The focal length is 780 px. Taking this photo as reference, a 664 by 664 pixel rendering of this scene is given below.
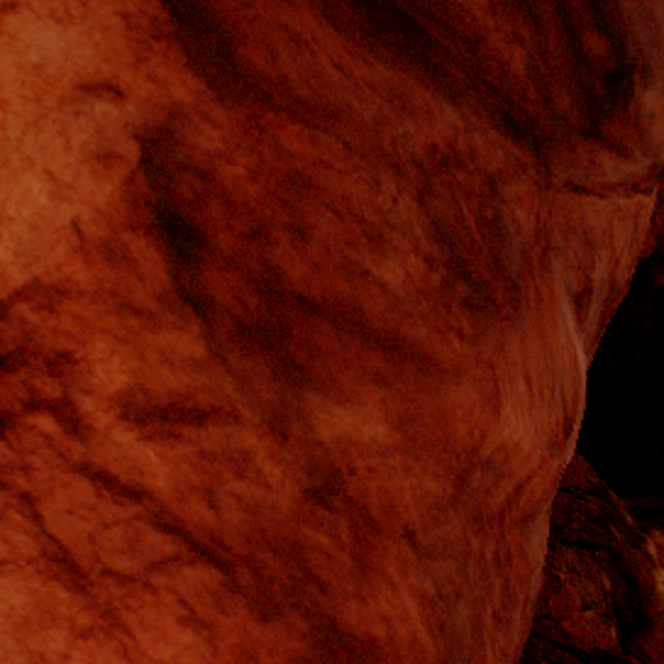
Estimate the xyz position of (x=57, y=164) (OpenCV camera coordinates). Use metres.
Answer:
(-2.24, -1.31, 7.04)

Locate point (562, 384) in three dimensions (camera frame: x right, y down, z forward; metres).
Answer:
(2.86, 0.68, 9.39)

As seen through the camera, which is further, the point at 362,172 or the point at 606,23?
the point at 606,23

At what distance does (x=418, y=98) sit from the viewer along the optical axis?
28.6ft

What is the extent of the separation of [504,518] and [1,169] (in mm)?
5987

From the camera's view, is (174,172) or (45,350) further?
(174,172)

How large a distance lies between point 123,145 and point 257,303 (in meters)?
1.72

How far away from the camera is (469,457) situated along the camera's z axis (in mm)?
8001

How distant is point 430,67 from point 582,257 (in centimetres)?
332

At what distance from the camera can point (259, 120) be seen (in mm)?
7490

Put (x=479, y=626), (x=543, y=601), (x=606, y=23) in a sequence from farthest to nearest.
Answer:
(x=543, y=601)
(x=606, y=23)
(x=479, y=626)

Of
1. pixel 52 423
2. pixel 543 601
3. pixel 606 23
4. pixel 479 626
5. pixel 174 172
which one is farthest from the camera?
pixel 543 601

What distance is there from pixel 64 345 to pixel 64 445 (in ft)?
2.71

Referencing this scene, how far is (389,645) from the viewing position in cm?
677

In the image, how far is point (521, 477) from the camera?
337 inches

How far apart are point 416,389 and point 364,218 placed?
1.67 meters

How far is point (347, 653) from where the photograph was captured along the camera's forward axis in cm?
662

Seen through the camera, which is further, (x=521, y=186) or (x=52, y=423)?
(x=521, y=186)

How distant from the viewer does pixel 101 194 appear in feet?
22.8

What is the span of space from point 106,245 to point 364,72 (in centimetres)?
328

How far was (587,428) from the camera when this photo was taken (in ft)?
72.8

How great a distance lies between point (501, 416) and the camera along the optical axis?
8.12m

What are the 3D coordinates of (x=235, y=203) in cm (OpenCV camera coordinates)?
(-82, -108, 737)
